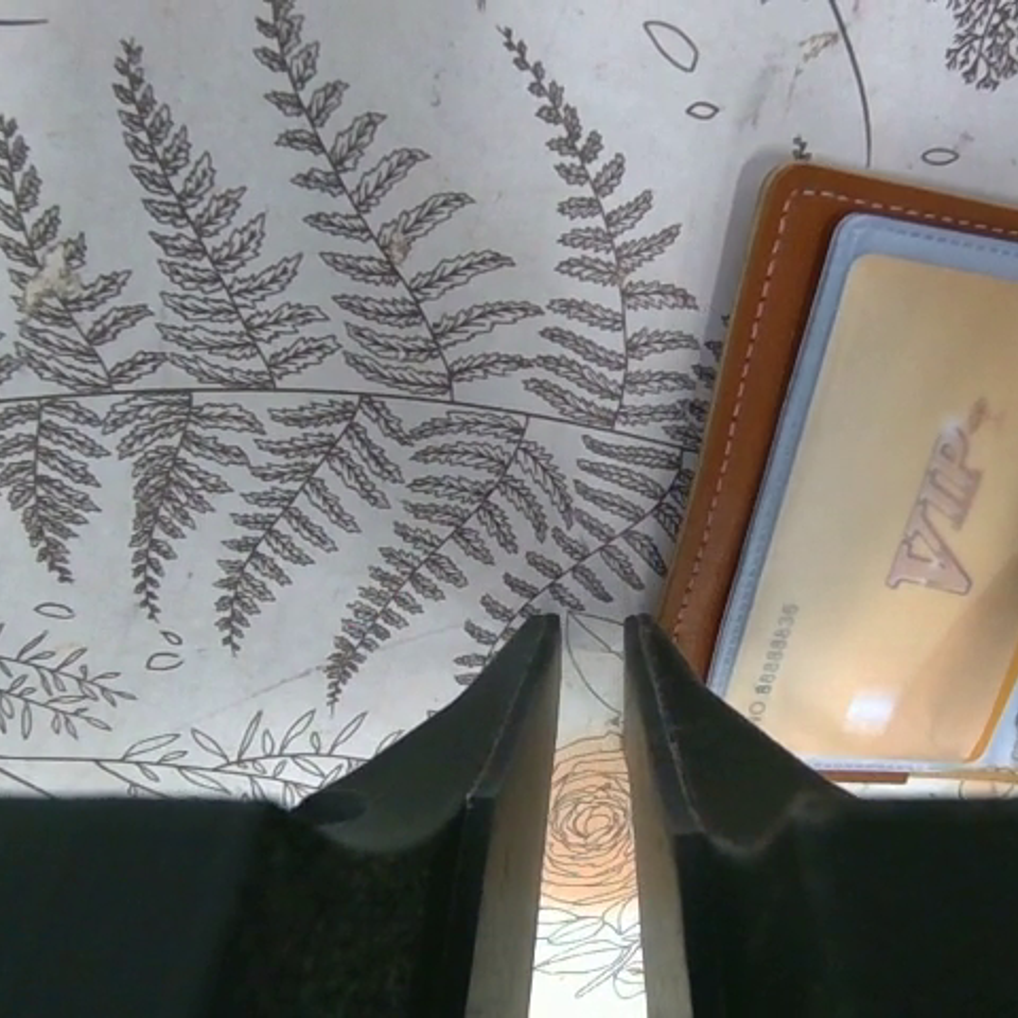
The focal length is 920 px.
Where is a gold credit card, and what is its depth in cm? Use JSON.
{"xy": [980, 382], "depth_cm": 13.7}
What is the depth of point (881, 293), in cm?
12.9
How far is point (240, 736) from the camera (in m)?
0.147
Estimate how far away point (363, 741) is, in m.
0.152
